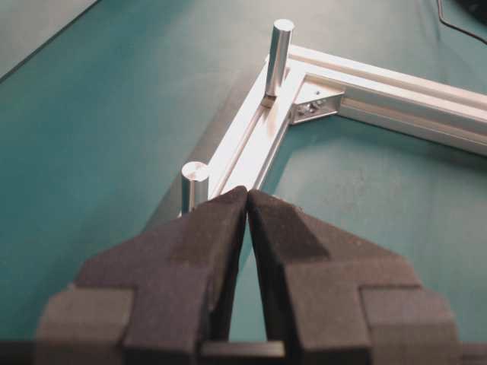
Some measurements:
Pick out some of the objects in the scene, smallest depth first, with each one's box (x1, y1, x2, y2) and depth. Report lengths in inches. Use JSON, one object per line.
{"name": "silver metal cylinder", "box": [181, 161, 209, 214], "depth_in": 8.0}
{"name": "silver metal cylinder", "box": [266, 19, 294, 97], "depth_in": 11.4}

